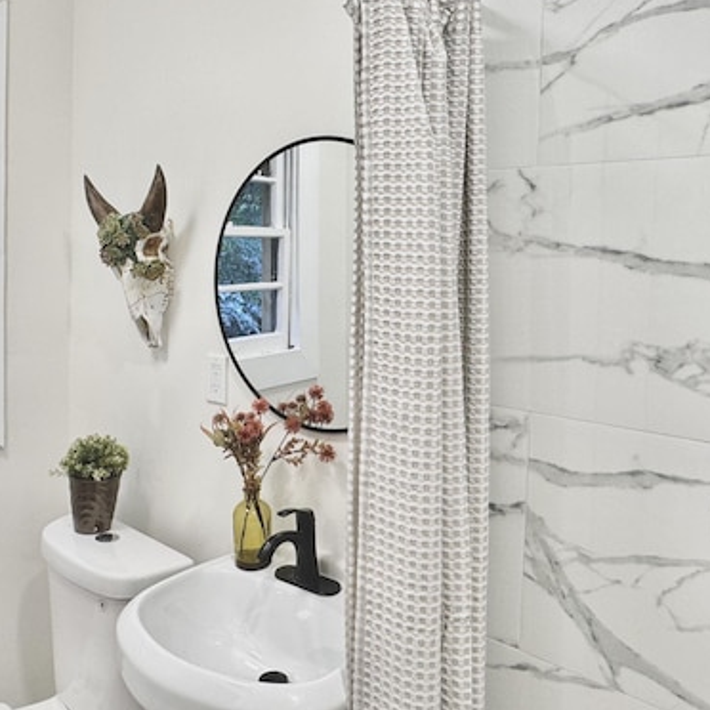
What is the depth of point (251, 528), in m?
1.48
